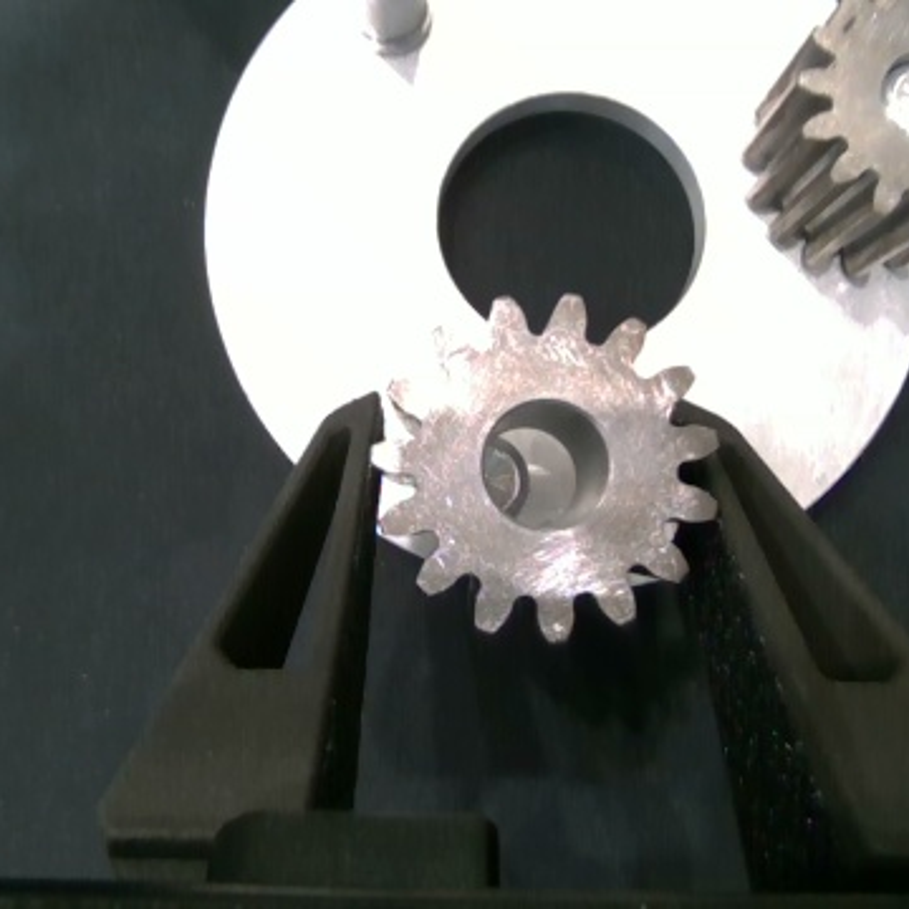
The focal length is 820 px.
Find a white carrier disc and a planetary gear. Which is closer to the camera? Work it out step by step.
White carrier disc: at (304, 228), depth ≈ 15.3 cm
Planetary gear: at (478, 544), depth ≈ 9.7 cm
Compare the depths: 9.7 < 15.3
Answer: planetary gear
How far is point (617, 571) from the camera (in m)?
0.098
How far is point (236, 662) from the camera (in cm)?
7.9
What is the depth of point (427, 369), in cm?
9.9
